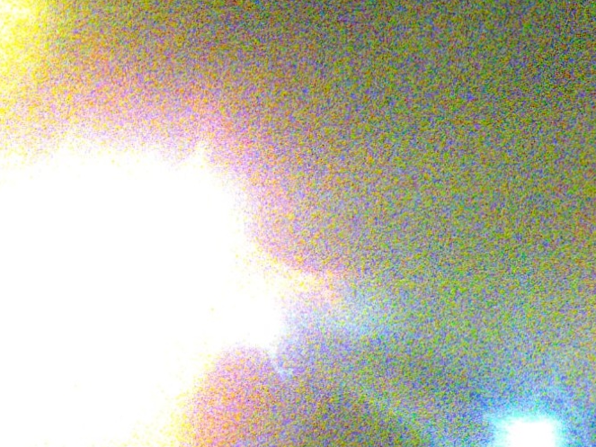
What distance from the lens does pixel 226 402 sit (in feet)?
99.8

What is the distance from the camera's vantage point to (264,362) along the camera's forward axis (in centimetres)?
3032

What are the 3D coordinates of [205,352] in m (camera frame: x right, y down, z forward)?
(-0.91, 1.26, 30.29)

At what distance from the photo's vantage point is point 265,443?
30.0m

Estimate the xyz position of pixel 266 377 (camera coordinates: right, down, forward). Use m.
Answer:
(-0.31, 1.50, 30.35)

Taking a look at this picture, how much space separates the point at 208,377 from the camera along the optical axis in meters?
30.4

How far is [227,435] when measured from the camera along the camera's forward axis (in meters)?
30.4

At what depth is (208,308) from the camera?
30.4 meters

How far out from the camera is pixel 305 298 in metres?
30.2

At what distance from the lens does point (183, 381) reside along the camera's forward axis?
30.3 m

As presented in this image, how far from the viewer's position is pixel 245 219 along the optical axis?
30.5m

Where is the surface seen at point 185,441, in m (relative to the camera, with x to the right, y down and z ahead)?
(-1.10, 2.13, 30.37)
